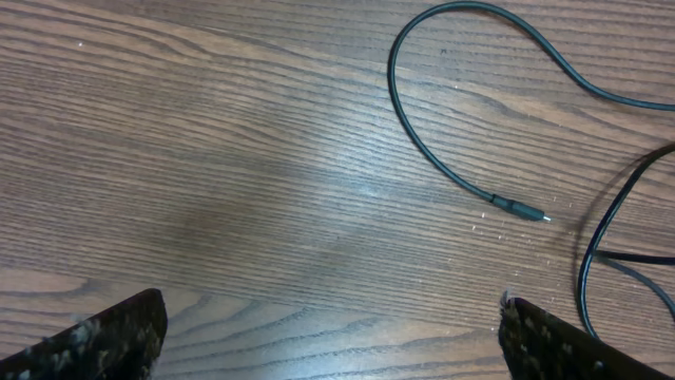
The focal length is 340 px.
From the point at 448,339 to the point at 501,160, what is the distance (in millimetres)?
127

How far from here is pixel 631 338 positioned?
0.813ft

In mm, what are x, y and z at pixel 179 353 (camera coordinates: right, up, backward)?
(-101, -103, -216)

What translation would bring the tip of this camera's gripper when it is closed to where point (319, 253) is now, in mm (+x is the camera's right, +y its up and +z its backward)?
(-12, -7, -127)

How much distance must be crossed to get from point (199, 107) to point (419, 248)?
167 mm

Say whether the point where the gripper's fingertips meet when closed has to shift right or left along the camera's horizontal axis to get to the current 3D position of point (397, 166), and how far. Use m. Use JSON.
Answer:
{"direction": "right", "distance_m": 0.039}

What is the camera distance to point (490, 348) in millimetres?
237

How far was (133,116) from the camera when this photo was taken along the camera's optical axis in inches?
8.14

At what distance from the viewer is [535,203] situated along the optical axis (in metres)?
0.235

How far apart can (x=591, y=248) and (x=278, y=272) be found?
0.706ft

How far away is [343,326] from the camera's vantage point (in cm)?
22.6

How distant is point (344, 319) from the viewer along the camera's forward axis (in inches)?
8.90

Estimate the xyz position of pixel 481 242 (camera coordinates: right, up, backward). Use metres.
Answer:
(0.097, -0.035, -0.233)

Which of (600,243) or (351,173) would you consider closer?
(351,173)

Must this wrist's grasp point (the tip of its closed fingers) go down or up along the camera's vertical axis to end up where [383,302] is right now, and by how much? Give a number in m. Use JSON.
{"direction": "down", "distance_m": 0.041}

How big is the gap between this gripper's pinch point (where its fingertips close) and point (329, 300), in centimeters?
13.5

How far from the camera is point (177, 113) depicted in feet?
0.687

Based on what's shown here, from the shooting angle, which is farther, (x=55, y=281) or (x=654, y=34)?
(x=654, y=34)

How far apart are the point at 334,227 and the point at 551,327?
6.11 inches

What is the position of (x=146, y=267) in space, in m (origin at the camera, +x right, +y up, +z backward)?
(-0.120, -0.048, -0.212)

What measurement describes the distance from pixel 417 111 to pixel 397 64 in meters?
0.033

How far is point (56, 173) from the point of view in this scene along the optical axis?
204mm

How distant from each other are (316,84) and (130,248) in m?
0.154

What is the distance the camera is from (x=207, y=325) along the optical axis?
0.713 ft
